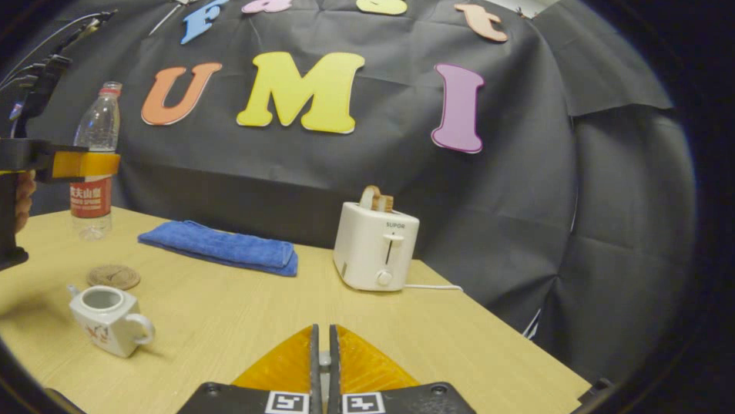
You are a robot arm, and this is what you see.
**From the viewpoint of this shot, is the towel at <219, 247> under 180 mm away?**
No

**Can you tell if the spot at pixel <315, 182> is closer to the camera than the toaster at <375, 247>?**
No

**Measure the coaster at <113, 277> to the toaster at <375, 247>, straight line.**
Roughly 444 mm

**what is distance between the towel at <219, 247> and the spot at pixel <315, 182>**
Roughly 308 mm

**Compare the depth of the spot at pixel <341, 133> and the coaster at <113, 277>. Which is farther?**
The spot at pixel <341, 133>

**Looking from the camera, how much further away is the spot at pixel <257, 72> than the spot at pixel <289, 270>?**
Roughly 164 mm

